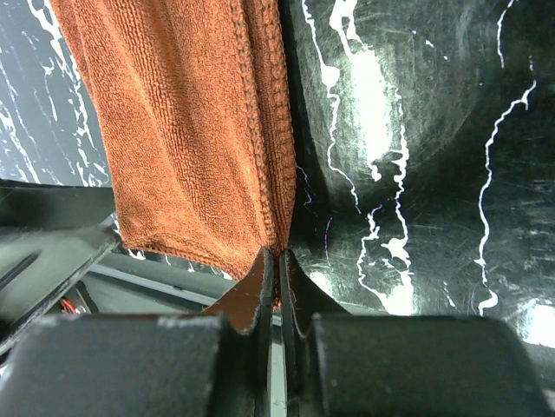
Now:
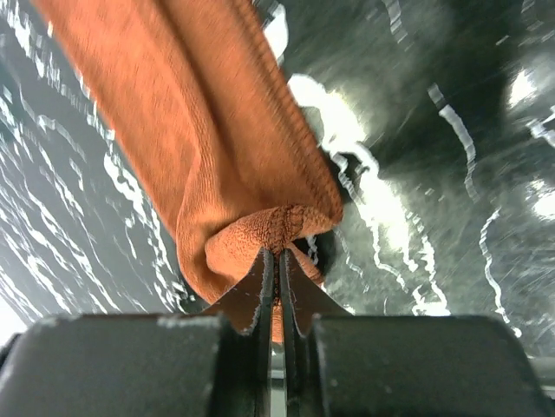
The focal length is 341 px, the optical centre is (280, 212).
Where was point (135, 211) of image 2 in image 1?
[53, 52]
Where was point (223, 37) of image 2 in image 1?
out of view
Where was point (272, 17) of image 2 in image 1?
out of view
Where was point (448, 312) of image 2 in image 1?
[408, 252]
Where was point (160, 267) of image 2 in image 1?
[82, 138]
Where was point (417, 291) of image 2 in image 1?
[373, 214]
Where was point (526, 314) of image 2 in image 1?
[518, 273]
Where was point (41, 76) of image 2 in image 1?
out of view
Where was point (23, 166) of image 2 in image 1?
out of view
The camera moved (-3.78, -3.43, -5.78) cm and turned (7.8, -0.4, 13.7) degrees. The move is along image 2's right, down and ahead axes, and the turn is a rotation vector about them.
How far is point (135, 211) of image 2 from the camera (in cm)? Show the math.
Match in image 1: (53, 52)
Lens distortion: small
With the camera's turn undone = (53, 52) rotated by (-7.8, 0.4, -13.7) degrees = (41, 160)
Shift in x = 41 − 135 = -94 px
Pixels from centre = 41 − 280 = -239 px
Depth = (focal length × move right − pixels from centre × move ahead) / shift = (341 × (-3.78) − (-239) × (-5.78)) / (-94) = (-1288.98 − 1381.42) / (-94) = -2670.4 / (-94) = 28.4 cm
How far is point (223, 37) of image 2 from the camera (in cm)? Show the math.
Match in image 1: out of view, so can't triangulate
Depth by eye ≈ 16.5 cm
